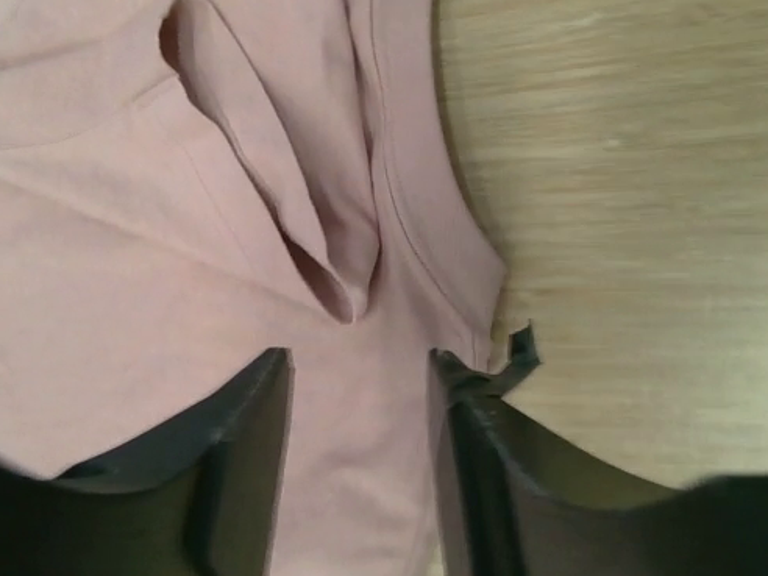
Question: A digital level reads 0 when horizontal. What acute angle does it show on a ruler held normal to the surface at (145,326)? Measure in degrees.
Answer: 90

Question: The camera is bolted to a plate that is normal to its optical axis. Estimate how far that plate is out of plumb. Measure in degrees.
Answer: 71

